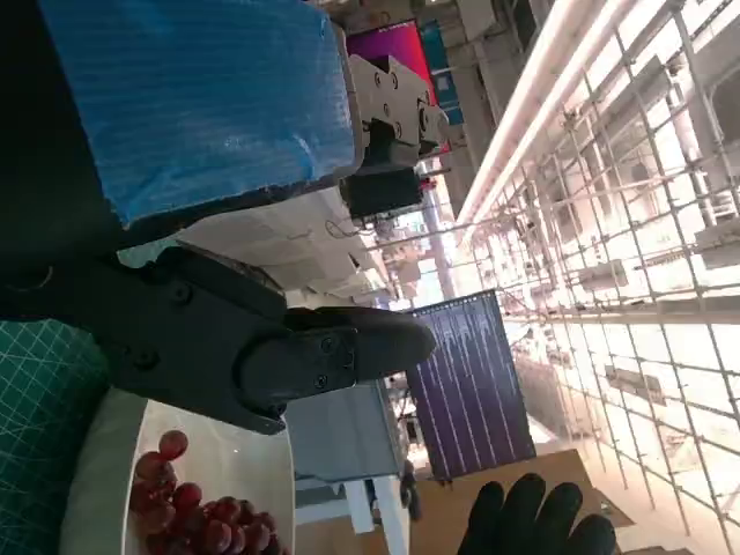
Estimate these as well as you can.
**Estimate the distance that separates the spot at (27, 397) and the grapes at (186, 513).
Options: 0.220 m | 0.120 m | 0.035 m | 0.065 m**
0.120 m

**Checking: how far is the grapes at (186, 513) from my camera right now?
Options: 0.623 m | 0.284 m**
0.284 m

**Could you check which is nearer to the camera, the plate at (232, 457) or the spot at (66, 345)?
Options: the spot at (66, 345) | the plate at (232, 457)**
the spot at (66, 345)

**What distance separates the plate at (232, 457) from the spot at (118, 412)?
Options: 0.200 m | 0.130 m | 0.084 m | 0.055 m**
0.200 m

